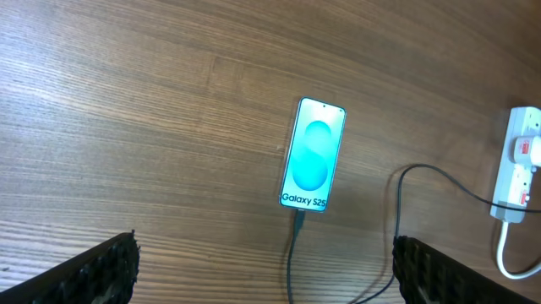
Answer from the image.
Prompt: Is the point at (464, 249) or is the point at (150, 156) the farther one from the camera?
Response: point at (464, 249)

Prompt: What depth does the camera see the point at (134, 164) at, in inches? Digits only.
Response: 12.1

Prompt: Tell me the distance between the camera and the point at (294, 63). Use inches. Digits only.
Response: 14.3

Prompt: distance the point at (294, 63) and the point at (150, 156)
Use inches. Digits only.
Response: 8.5

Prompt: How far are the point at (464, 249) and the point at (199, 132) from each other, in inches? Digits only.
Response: 19.3

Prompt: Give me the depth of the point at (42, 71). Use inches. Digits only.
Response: 10.9

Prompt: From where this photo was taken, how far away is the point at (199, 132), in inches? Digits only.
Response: 12.9

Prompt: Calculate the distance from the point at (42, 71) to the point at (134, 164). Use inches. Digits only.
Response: 5.1

